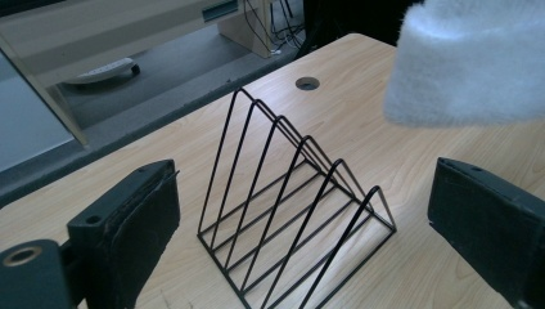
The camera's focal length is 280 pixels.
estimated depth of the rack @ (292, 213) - 36.8 cm
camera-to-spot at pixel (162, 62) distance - 184.0 cm
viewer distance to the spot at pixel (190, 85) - 164.0 cm
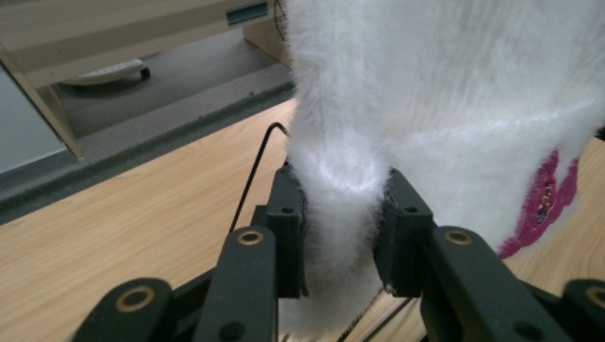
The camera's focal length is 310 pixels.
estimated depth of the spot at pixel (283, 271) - 7.7 cm
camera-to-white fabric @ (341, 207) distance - 8.7 cm
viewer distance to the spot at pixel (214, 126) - 144.1 cm
